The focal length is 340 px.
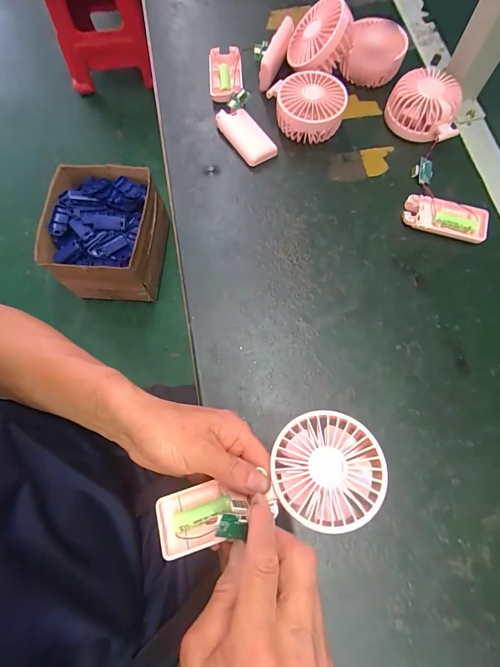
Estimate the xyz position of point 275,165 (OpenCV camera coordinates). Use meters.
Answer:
(0.033, -0.222, 0.442)

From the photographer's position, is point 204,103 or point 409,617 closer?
point 409,617

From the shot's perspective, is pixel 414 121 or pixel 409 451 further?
pixel 414 121

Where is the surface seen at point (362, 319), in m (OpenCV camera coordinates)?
(0.125, -0.016, 0.374)

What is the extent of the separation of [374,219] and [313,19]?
29.0cm

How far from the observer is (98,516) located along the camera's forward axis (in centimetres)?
31.5

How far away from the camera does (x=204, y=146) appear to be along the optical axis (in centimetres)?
44.7

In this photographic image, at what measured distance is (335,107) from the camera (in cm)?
43.7

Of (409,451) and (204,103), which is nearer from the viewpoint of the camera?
(409,451)

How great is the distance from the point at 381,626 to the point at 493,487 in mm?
163

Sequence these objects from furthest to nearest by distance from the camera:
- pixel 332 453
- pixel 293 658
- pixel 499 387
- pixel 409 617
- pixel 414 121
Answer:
1. pixel 414 121
2. pixel 499 387
3. pixel 409 617
4. pixel 332 453
5. pixel 293 658

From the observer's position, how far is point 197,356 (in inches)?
14.53

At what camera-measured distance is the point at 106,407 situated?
0.288 meters

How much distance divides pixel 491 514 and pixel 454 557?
0.179ft

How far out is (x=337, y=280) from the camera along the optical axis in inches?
15.37

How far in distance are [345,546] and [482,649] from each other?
13.2 centimetres

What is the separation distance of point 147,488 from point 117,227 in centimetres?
82.2

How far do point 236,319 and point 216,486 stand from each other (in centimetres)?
17.4

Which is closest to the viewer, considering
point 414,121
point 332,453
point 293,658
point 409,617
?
point 293,658

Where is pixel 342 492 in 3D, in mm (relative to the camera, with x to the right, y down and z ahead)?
(70, 120, 252)

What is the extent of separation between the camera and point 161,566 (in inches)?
14.54

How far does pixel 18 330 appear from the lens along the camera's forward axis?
0.324 m

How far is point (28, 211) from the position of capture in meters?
1.225
